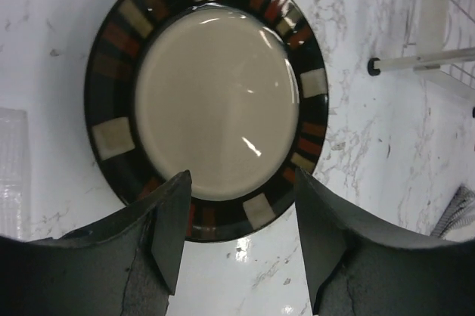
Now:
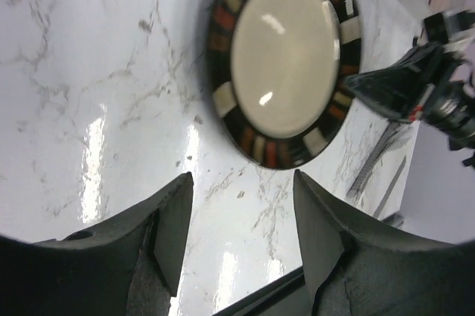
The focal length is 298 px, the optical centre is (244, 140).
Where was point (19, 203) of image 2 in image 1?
hidden
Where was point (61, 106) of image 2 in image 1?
hidden
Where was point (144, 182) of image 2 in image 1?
[199, 273]
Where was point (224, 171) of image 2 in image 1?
[271, 260]
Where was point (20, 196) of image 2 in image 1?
hidden
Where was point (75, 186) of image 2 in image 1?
hidden
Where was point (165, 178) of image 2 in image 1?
[217, 268]
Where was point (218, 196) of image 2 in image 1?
[265, 283]
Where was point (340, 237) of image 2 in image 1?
on the gripper
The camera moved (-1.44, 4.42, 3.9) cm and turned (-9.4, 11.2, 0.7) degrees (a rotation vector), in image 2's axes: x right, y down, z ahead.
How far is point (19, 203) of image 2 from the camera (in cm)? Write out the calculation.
Match in image 1: hidden, so can't triangulate
Depth ≈ 17.3 cm
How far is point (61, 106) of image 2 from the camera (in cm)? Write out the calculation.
Match in image 1: hidden, so can't triangulate
Depth ≈ 17.8 cm
